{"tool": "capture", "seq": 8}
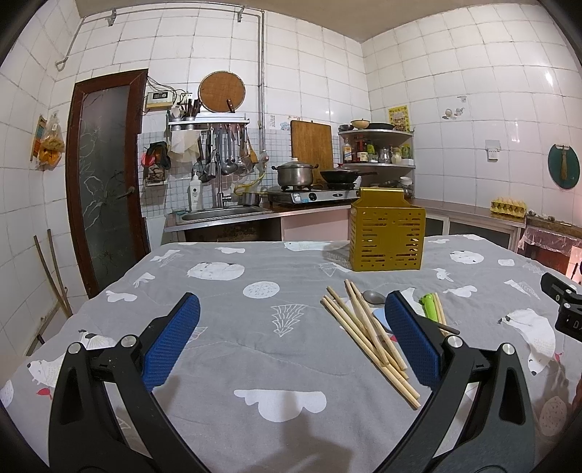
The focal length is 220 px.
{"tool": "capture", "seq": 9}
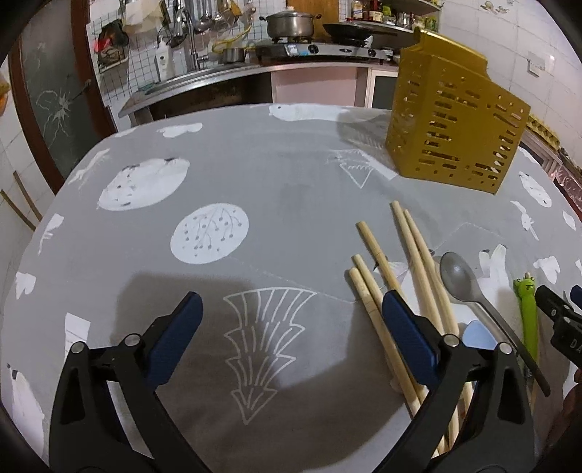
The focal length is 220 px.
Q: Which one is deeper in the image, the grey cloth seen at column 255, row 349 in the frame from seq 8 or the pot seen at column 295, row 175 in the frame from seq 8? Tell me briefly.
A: The pot is the more distant one.
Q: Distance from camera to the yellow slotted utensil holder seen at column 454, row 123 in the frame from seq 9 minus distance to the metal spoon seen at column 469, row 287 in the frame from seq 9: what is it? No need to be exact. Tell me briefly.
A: About 4 centimeters further away.
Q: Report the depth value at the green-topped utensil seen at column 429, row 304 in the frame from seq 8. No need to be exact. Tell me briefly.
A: About 27 centimeters from the camera.
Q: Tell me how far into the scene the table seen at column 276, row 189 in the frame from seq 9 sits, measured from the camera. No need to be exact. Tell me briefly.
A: Approximately 19 centimeters.
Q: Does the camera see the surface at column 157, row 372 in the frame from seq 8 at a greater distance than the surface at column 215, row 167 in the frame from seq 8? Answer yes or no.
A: no
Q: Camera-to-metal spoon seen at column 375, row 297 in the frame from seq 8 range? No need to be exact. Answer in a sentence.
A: The metal spoon seen at column 375, row 297 in the frame from seq 8 sits about 32 centimeters away.
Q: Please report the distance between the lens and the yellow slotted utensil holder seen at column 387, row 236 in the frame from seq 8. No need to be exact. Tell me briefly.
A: 42 centimeters from the camera.
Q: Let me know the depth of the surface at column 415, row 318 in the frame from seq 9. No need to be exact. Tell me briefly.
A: 8 centimeters or so.
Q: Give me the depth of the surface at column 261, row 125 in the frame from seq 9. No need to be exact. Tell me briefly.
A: Close to 27 centimeters.
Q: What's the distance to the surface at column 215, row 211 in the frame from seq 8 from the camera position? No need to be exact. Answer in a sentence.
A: The surface at column 215, row 211 in the frame from seq 8 sits about 138 centimeters away.
